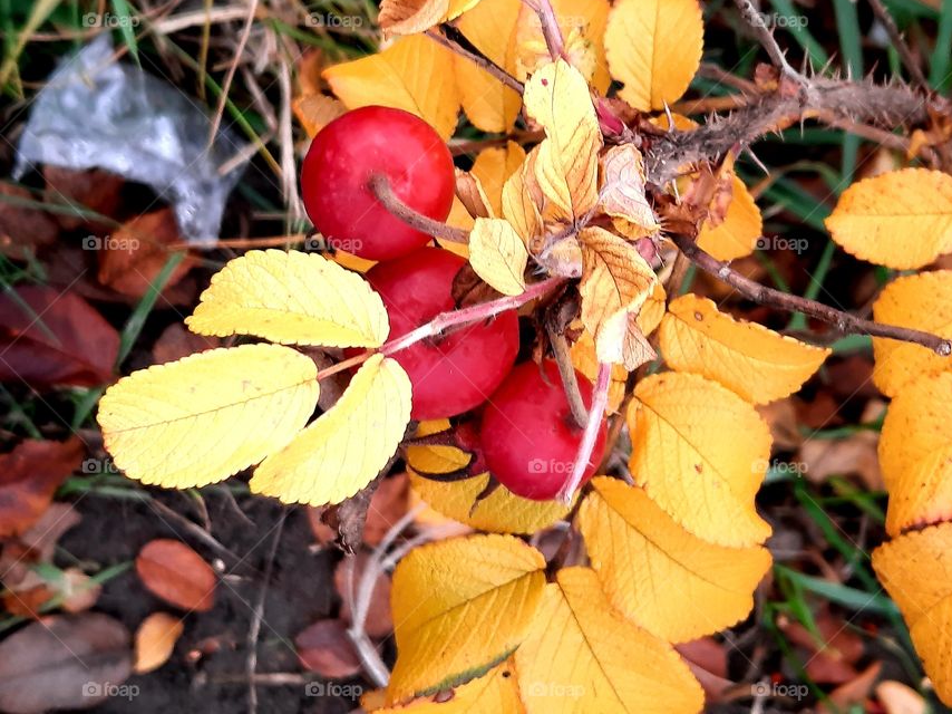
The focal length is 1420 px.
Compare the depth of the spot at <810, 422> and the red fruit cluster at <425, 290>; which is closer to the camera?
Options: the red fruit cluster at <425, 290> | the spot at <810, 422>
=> the red fruit cluster at <425, 290>
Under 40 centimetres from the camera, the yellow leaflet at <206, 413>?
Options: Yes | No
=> Yes
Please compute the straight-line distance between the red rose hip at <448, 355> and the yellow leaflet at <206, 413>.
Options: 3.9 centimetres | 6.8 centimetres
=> 3.9 centimetres
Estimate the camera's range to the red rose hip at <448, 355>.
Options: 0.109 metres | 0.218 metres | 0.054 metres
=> 0.218 metres
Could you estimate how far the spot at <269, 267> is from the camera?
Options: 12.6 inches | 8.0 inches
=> 8.0 inches
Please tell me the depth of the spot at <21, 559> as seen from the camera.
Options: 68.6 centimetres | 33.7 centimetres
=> 33.7 centimetres
